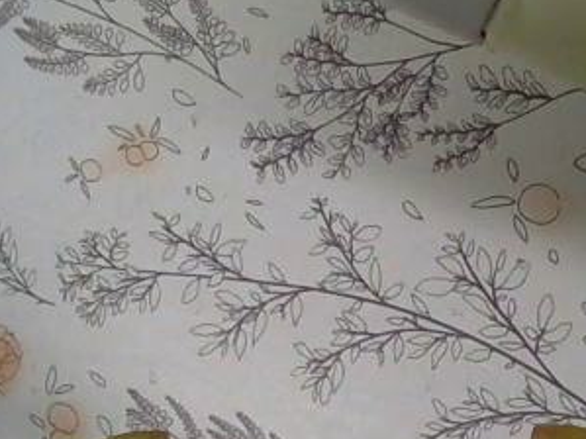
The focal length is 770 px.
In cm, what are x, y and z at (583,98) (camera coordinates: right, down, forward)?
(6.2, -2.6, 15.8)

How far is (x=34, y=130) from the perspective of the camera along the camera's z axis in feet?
0.647

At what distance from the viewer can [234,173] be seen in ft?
0.600

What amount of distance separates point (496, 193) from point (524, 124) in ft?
0.053

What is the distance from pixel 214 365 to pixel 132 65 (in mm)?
76

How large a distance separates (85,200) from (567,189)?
0.380ft

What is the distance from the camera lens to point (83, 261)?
197mm

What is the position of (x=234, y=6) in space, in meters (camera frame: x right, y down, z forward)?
(-0.014, -0.050, 0.179)

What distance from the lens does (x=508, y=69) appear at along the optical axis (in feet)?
0.532

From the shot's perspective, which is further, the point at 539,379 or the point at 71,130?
the point at 71,130

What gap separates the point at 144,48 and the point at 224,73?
0.022 meters

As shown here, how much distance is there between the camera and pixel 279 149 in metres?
0.179

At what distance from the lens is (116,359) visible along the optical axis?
19.6cm

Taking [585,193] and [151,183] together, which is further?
[151,183]

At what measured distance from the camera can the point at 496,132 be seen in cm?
16.4

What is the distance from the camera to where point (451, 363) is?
6.78 inches

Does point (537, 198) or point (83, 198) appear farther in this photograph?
point (83, 198)

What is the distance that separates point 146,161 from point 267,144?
0.032 m

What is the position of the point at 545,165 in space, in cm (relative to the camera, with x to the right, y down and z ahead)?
(5.5, -1.2, 16.2)

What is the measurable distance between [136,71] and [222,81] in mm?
23

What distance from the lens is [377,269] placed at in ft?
0.574
